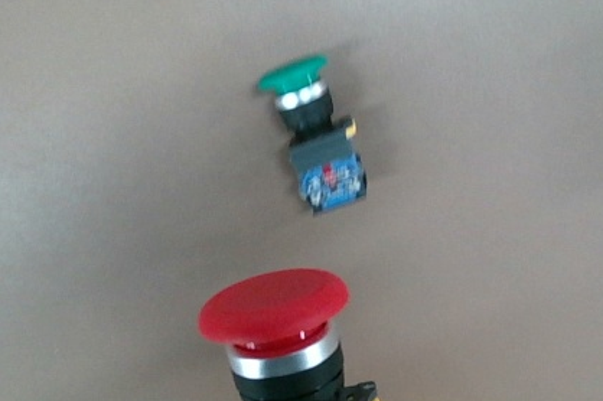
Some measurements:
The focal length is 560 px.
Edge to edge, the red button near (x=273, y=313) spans 3.9 cm.
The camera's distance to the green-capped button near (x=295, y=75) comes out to 27.9 cm.
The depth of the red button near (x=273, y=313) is 13.8 cm.
